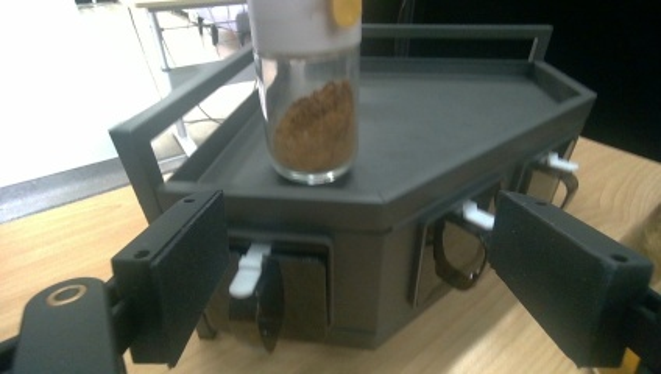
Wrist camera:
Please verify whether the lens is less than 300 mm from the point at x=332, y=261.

Yep

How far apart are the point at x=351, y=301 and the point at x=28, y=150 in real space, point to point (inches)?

approx 71.0 in

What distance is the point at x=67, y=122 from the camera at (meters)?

Somewhere near 1.496 m.

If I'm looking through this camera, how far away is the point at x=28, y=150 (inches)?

Maybe 56.0 in.

